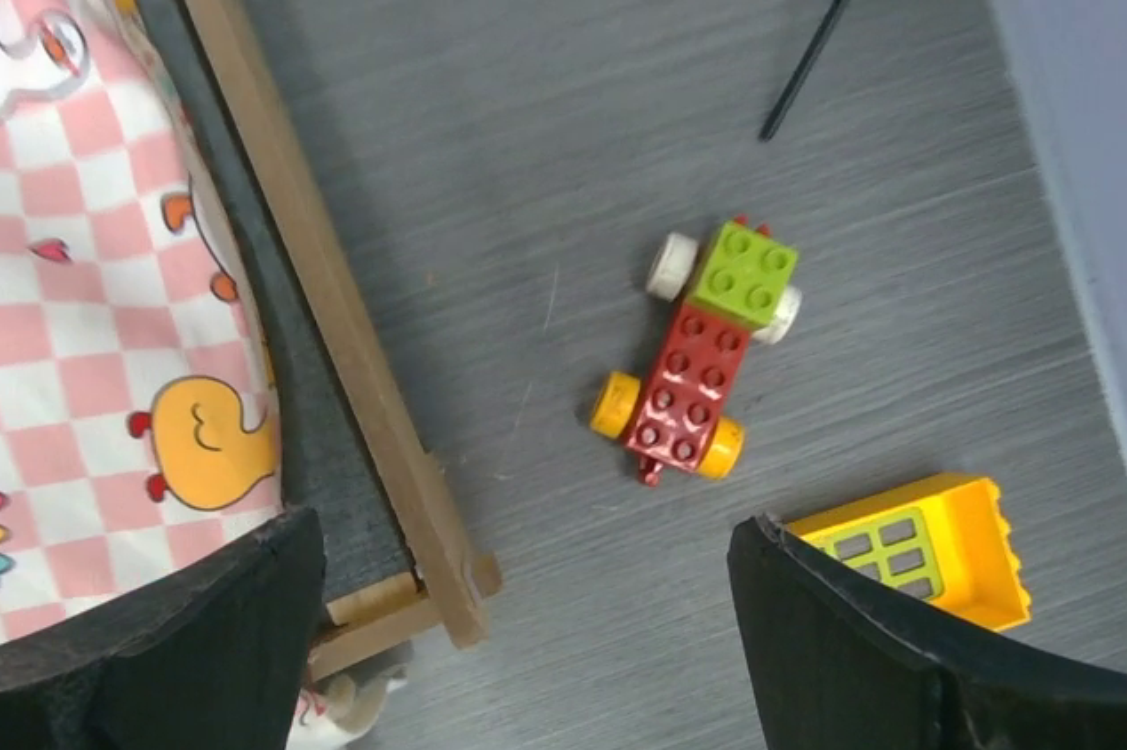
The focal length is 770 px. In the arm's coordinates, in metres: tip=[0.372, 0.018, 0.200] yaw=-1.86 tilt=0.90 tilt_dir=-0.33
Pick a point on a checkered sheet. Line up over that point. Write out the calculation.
Checkered sheet: at (38, 409)
Going straight down, the gripper lands at: (510, 486)
Error right in the picture ≈ -0.124 m
Error up in the picture ≈ 0.026 m
Picture right, in the arm's axes = (cos(yaw), sin(yaw)) = (cos(-1.86), sin(-1.86)) = (-0.285, -0.958)
Picture up, in the arm's axes = (-sin(yaw), cos(yaw)) = (0.958, -0.285)
Move = error right × picture right + error up × picture up = -0.124 × (-0.285, -0.958) + 0.026 × (0.958, -0.285) = (0.060, 0.111) m
New position = tip + move = (0.372, 0.018) + (0.060, 0.111) = (0.432, 0.129) m
Length of the move = √(0.060² + 0.111²) = 0.126 m
Lined up before the move (within 0.02 m)? 0.126 ≥ 0.02, so no
